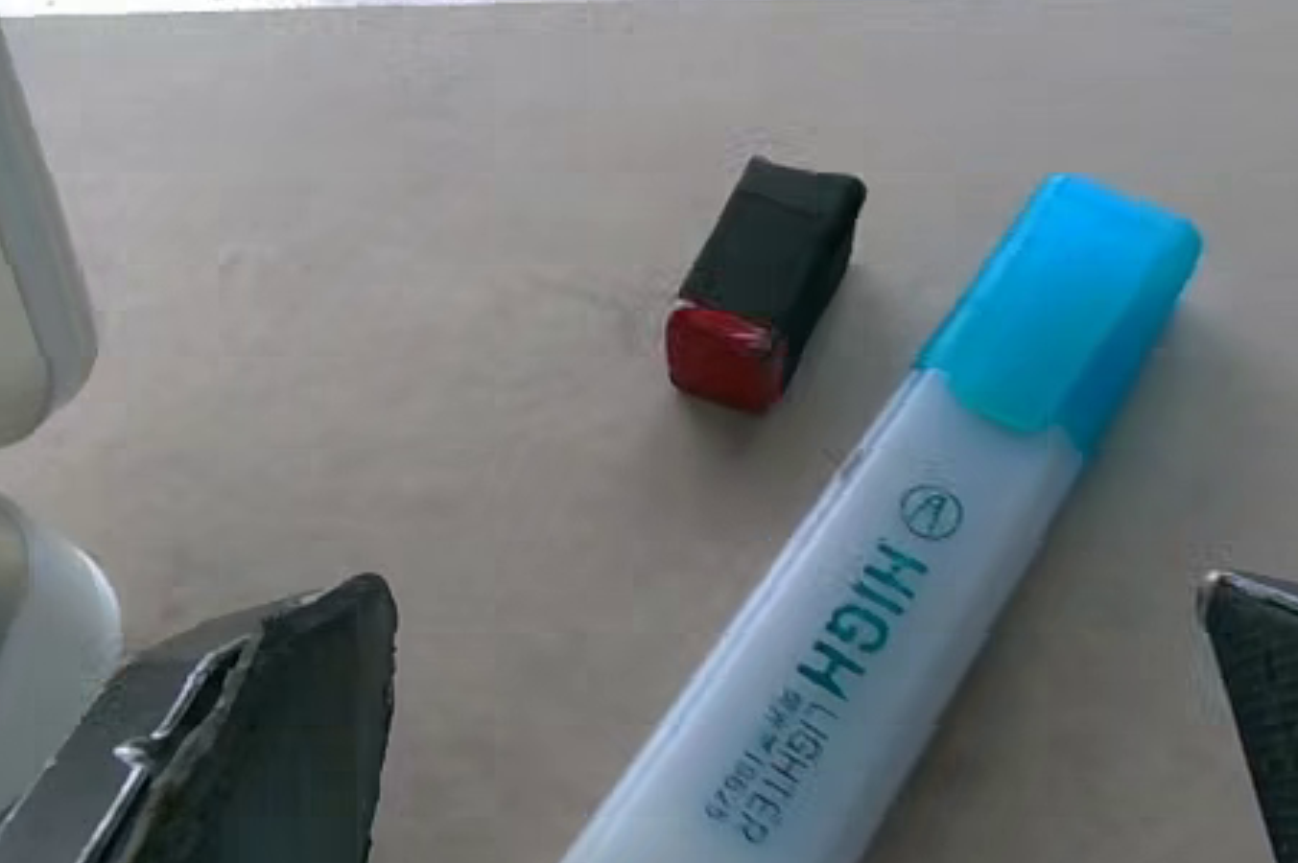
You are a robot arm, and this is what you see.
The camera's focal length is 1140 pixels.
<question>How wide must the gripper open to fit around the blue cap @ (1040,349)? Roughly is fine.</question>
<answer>2 cm</answer>
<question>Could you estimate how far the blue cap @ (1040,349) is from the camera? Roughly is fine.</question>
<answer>14 cm</answer>
